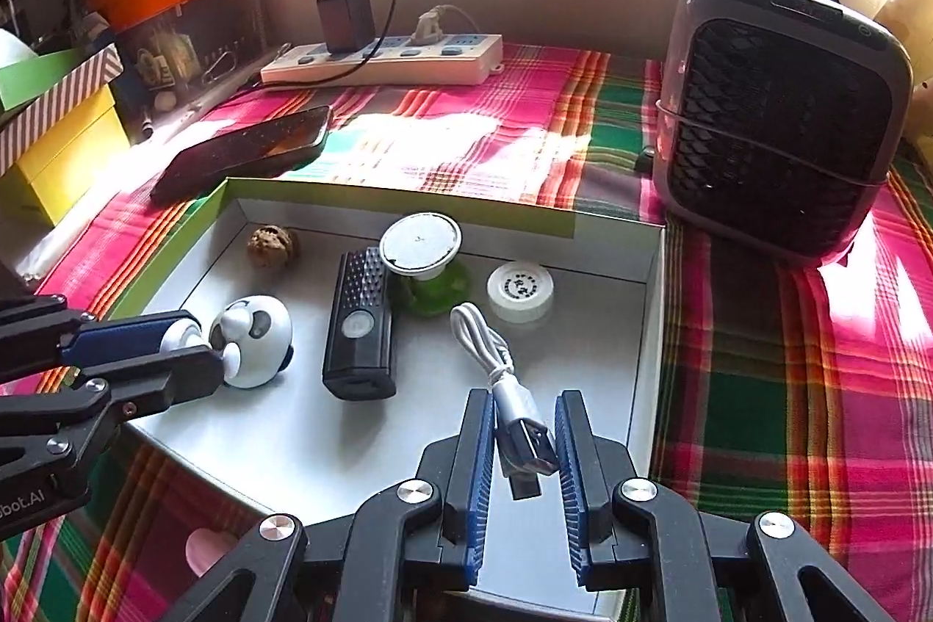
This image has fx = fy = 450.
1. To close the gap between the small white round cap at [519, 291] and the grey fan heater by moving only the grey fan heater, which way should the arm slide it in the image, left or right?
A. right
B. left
B. left
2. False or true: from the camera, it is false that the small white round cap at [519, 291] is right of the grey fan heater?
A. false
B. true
B. true
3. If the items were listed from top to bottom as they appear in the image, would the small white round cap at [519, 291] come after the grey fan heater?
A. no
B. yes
B. yes
